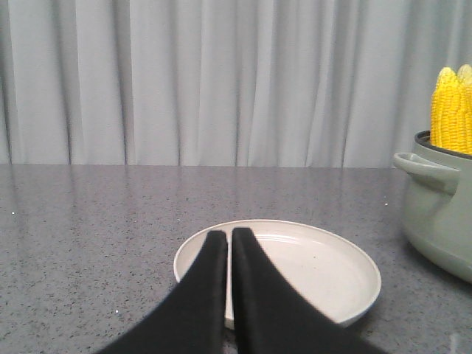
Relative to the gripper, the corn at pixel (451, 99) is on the right.
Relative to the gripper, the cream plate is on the right.
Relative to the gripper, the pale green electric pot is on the right.
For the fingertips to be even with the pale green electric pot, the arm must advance 0.22 meters.
